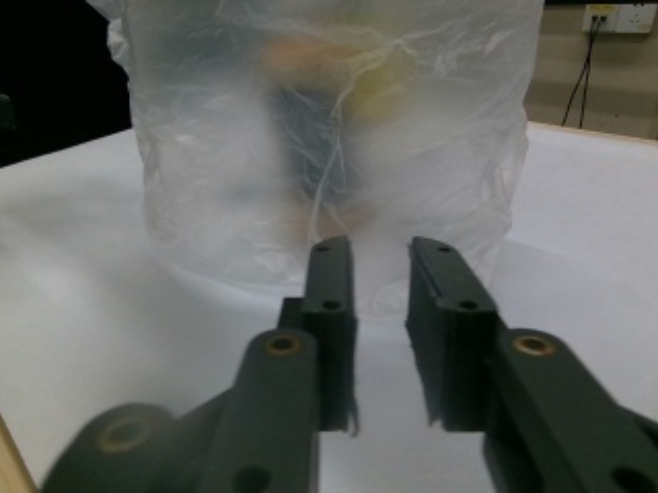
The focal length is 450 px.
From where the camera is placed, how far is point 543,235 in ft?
1.004

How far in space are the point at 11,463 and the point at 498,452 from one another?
0.220 m

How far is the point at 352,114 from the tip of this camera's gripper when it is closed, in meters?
0.098

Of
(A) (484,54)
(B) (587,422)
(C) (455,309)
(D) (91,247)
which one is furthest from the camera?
(D) (91,247)

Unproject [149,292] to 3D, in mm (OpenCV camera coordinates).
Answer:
(-119, 31, 299)

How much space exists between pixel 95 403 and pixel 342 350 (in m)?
0.196

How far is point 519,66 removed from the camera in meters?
0.172

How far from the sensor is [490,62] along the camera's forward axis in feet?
0.559

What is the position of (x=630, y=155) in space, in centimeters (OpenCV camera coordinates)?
(27.4, -8.3, 39.7)

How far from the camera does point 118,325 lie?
0.272 meters

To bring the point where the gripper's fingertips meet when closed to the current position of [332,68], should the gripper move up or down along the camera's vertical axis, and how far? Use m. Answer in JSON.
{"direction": "up", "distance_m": 0.079}

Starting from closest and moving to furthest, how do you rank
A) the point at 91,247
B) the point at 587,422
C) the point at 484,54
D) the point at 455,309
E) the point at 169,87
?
the point at 587,422
the point at 455,309
the point at 484,54
the point at 169,87
the point at 91,247

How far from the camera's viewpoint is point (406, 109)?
0.183m

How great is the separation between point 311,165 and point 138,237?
214 millimetres

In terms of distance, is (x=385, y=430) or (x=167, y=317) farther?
(x=167, y=317)

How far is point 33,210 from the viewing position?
43.0cm

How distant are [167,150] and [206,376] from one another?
0.128 metres

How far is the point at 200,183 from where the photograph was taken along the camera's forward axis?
0.832 ft

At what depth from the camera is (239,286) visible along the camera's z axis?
0.941 ft

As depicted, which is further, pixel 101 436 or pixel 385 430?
pixel 385 430

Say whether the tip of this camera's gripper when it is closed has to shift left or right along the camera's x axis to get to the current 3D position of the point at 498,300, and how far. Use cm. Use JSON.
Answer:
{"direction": "right", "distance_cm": 8.6}

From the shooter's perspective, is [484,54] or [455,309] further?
[484,54]

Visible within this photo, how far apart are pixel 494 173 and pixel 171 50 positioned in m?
0.168

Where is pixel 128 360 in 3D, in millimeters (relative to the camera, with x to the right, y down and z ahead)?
(-109, 62, 246)

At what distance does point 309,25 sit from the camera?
17.7cm

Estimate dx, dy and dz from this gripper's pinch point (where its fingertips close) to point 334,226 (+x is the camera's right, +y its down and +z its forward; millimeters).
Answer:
(-9, -16, 110)

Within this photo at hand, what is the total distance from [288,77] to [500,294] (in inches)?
6.67
